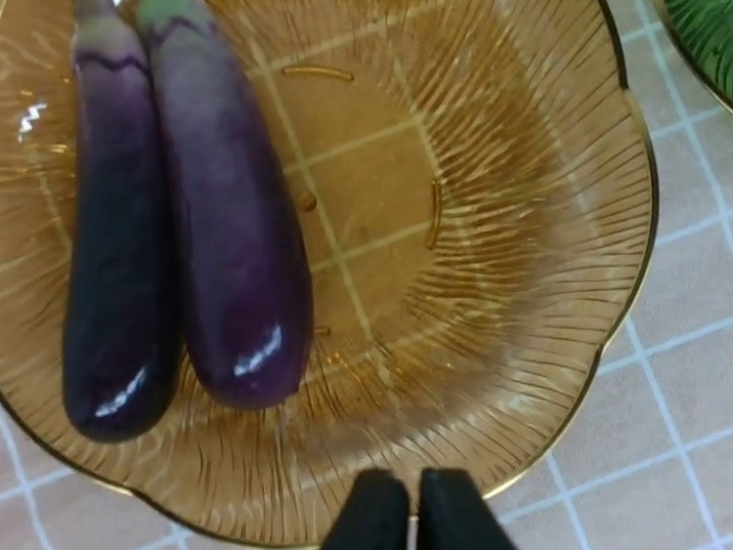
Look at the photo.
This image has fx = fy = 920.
Please compute the straight-line distance between the point at 634,417 and the point at 607,89.
(1) 12.4cm
(2) 18.5cm
1
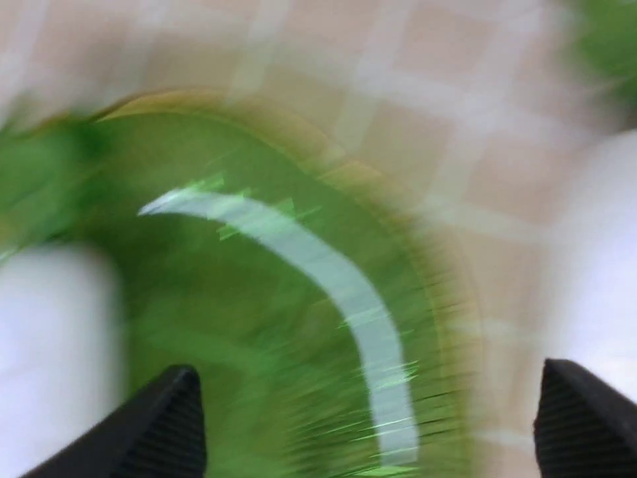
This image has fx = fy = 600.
Please compute the straight-line distance between the point at 385,198 and the point at 429,423.
(1) 9.0cm
(2) 5.8cm
(3) 3.8cm
1
